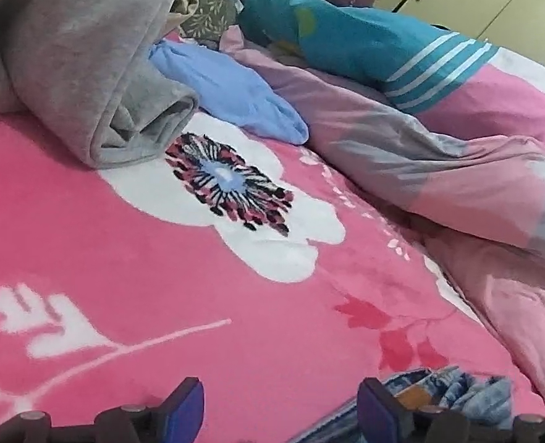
(1) Estimate depth: the spot at pixel column 306, row 343.
Solution: 10.6 inches
(2) How far does the camera sit from the spot at pixel column 157, row 150?
Solution: 12.9 inches
(3) If I drew a straight line from the spot at pixel column 306, row 343 to the spot at pixel column 350, row 164, how long would it be?
Solution: 14.8 inches
(4) Along the viewing direction, how far away is the spot at pixel column 331, row 46?
Solution: 26.1 inches
